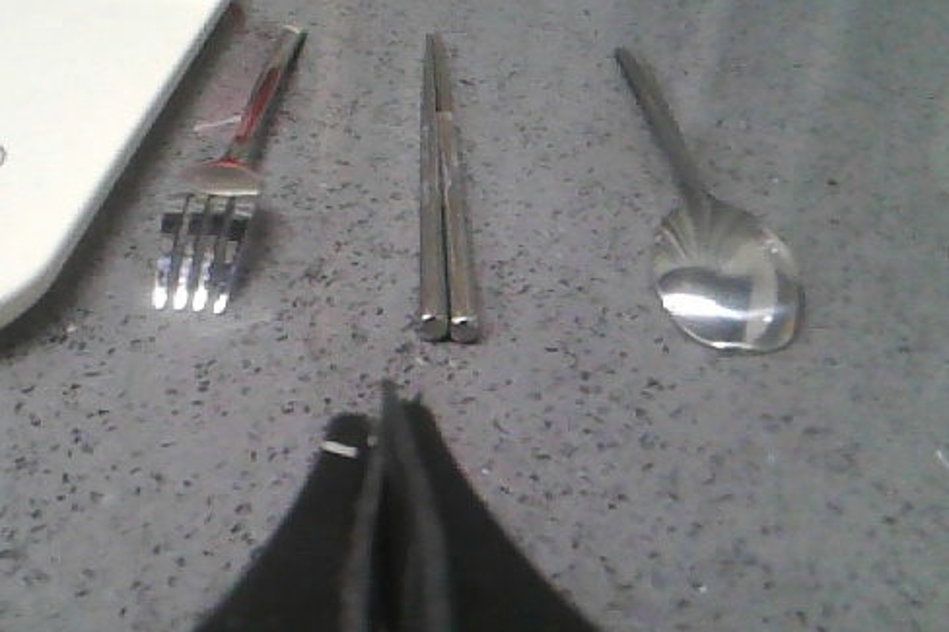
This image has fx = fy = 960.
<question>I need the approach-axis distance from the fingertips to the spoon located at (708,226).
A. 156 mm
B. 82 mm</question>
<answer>A.</answer>
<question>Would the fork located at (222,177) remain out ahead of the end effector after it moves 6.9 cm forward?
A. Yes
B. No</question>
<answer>A.</answer>
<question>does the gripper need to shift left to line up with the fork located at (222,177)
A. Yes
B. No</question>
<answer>A.</answer>
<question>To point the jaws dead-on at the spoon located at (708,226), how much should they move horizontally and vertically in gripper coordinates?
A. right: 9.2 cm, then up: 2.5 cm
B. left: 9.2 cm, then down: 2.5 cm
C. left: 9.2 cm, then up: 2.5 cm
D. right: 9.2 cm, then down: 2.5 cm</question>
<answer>D.</answer>
